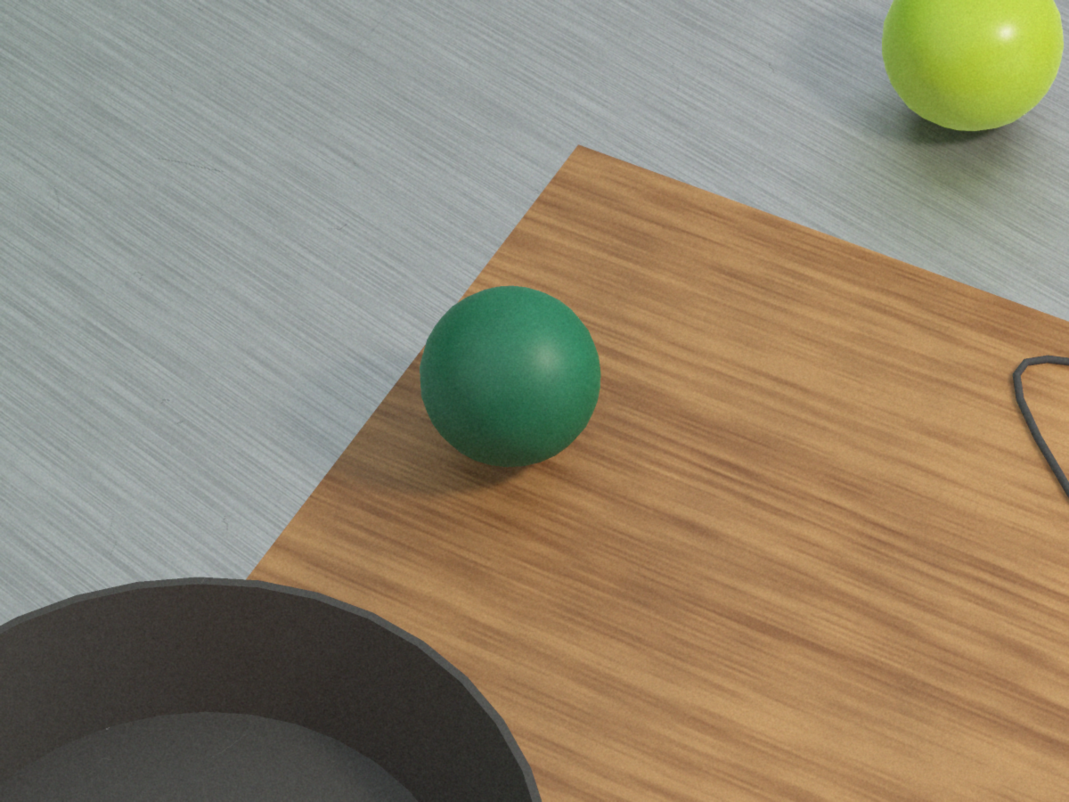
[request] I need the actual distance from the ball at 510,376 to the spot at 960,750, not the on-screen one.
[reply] 20 cm
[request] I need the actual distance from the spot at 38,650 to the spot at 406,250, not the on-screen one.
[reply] 25 cm
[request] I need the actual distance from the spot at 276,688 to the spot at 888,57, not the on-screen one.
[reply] 38 cm
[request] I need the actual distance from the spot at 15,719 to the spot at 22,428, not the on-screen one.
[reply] 15 cm
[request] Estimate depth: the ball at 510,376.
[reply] 96 cm
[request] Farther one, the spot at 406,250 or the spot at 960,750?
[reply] the spot at 406,250
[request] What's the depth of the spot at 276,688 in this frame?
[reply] 93 cm
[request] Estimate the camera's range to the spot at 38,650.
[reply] 91 cm
